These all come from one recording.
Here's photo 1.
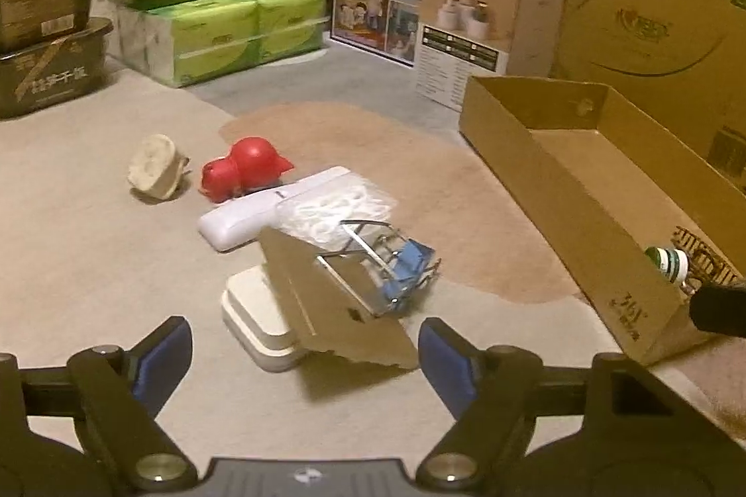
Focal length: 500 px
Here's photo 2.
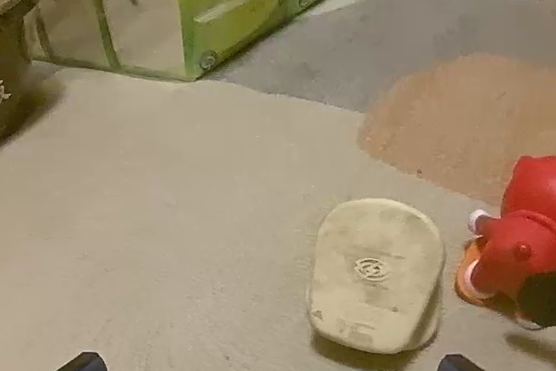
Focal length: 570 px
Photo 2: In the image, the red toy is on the right.
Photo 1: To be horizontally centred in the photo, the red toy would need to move right.
